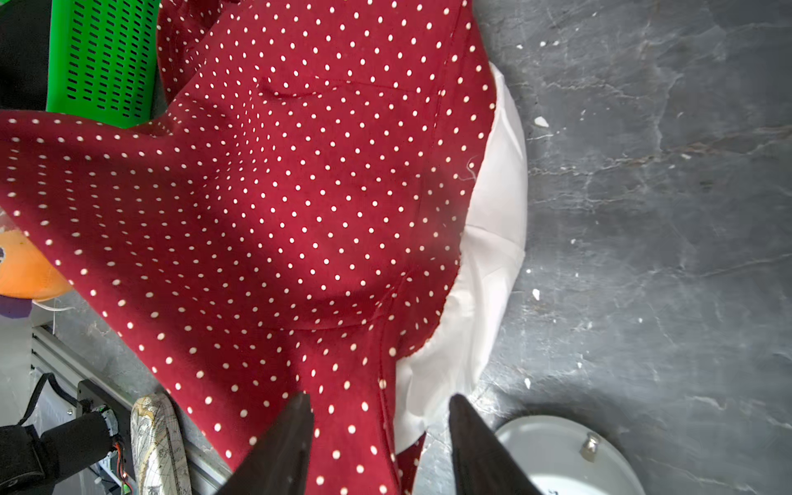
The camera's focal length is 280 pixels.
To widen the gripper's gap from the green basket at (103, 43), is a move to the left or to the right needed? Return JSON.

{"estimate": "right"}

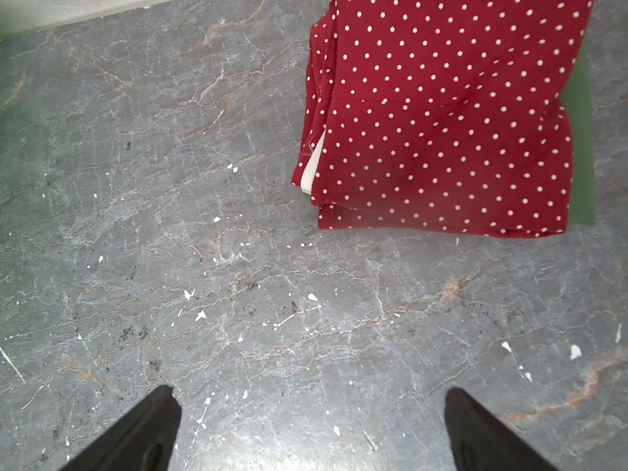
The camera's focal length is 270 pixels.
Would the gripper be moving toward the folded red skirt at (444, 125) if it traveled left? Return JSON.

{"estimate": false}

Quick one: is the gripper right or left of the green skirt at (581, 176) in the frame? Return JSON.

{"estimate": "left"}

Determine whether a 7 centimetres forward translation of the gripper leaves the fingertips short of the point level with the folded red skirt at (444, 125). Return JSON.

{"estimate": true}

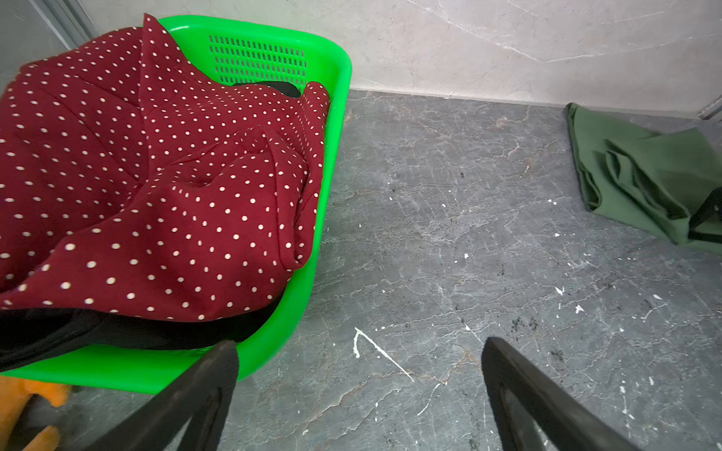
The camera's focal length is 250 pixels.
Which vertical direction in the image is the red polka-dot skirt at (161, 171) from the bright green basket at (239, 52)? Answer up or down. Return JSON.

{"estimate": "down"}

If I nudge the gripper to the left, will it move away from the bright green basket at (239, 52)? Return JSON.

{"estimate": false}

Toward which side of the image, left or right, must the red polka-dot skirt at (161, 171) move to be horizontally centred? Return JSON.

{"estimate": "right"}

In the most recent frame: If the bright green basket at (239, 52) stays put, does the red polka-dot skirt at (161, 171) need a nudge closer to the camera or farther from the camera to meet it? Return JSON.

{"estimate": "farther"}

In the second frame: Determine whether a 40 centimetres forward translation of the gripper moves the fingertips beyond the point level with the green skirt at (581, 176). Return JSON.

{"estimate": true}

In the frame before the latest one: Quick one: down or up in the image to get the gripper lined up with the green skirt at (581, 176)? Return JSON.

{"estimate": "up"}

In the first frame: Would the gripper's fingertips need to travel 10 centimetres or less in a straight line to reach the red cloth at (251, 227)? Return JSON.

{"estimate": false}

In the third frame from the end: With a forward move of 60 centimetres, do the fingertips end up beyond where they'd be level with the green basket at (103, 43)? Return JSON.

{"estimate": true}

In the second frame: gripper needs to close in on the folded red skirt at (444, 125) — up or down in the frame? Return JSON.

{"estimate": "up"}

